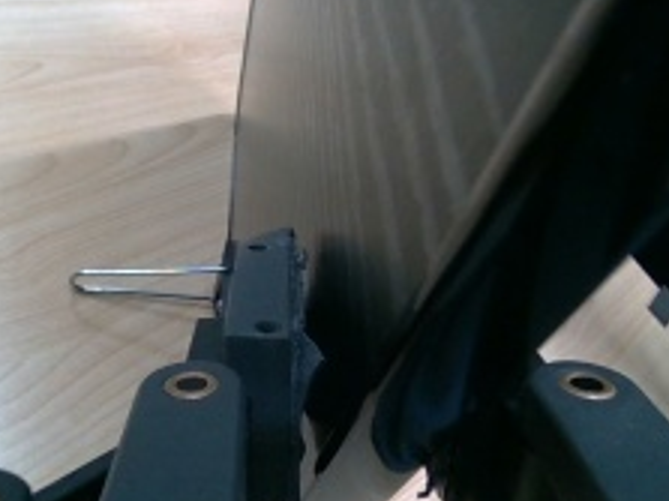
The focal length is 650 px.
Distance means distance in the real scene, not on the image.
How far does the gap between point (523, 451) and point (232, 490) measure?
3.7 cm

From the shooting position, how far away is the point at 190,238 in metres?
0.34

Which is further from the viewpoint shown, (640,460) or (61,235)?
(61,235)

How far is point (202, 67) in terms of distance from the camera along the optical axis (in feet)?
1.39

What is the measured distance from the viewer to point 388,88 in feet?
0.26

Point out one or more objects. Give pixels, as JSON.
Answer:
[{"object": "thin wire leg", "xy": [142, 280]}]

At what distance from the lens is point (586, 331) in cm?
48.0

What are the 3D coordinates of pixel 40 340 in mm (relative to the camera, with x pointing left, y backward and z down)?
(125, -266, 38)

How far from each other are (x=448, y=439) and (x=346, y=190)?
3.6 cm

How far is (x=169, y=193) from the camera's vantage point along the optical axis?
349mm

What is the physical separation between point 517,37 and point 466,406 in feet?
0.13

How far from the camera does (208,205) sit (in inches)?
14.10

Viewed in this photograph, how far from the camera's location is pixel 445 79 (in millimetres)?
65

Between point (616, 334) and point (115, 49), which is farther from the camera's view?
point (616, 334)

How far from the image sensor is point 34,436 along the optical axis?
244mm

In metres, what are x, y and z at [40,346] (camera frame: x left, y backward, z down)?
(0.124, -0.265, 0.040)

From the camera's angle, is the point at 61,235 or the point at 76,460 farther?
the point at 61,235

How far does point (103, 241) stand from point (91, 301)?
35 mm
